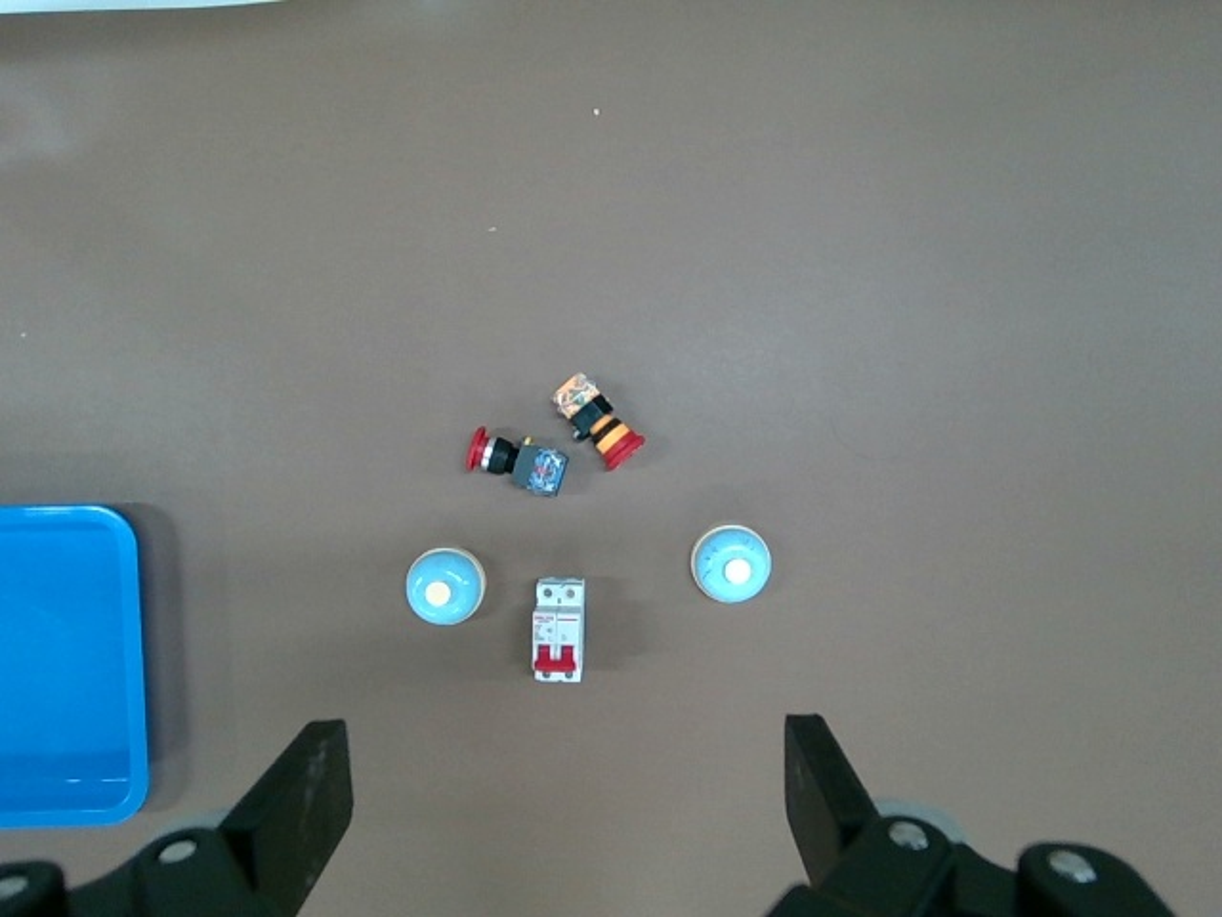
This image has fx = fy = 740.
<question>From the image, estimate how long the white circuit breaker really is.</question>
<answer>76 millimeters</answer>
<question>Can you estimate how wide the white circuit breaker actually is?</question>
<answer>37 millimeters</answer>
<question>Tell me the distance from the viewpoint to the white circuit breaker.</question>
<answer>553 millimeters</answer>
